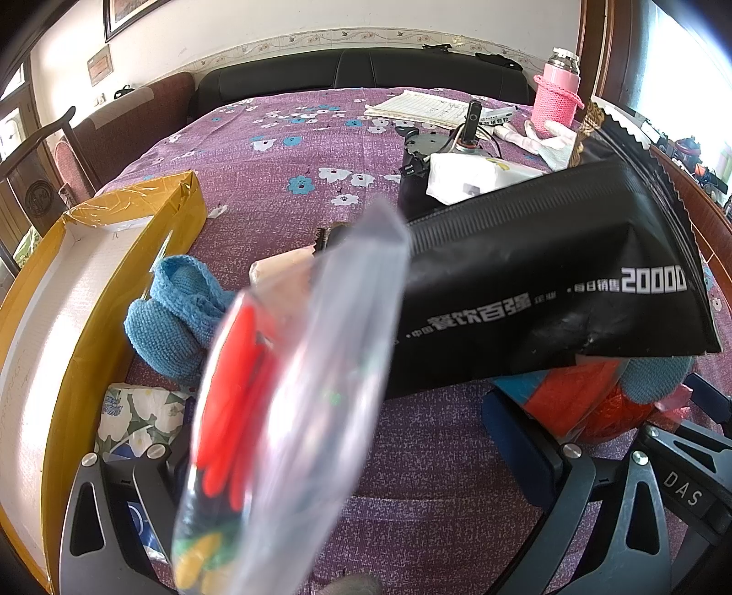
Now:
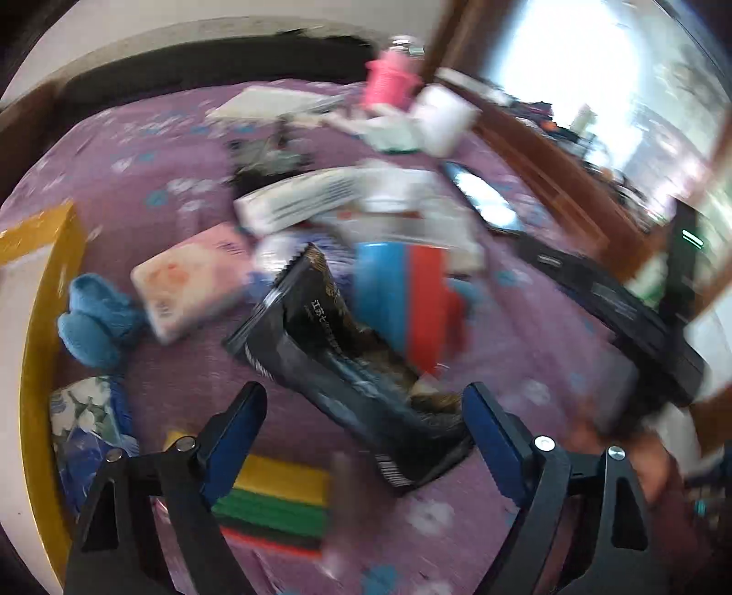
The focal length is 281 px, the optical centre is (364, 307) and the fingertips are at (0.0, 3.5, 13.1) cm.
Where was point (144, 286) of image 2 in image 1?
[265, 289]
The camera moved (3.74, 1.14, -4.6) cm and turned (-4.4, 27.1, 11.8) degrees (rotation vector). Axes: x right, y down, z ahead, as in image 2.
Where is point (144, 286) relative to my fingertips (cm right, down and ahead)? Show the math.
Match in image 1: (265, 289)
Lens distortion: too large to triangulate
Depth by eye ~ 12.8 cm
Right of the camera ~ -12.9 cm
Down from the camera ~ -1.2 cm
Offset = (right, down, depth) - fingertips = (-12.9, -1.2, 12.8) - (0.0, 3.5, 13.1) = (-12.9, -4.7, -0.3) cm
Between the fingers? no
